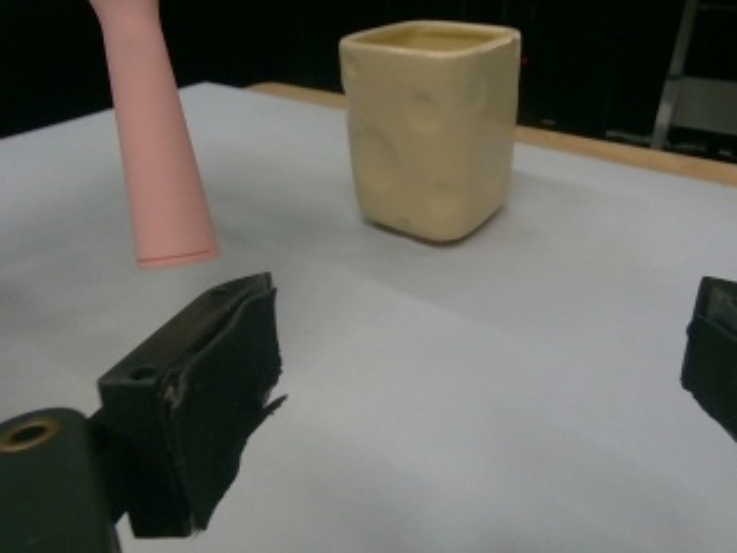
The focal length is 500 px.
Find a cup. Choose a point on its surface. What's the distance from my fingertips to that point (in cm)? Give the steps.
Where the fingertips would meet: at (469, 305), depth ≈ 11.2 cm
Cup: at (429, 70), depth ≈ 24.2 cm
Ahead = object depth − fingertip depth = 24.2 − 11.2 = 13.0 cm
Right of the fingertips ≈ -0.9 cm
Down from the fingertips ≈ -10.6 cm
Total distance = √(ahead² + right² + down²) = √(13.0² + (-0.9)² + (-10.6)²) = 16.8 cm
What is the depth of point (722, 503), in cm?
16.8
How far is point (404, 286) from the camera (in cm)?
27.1
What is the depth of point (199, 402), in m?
0.07
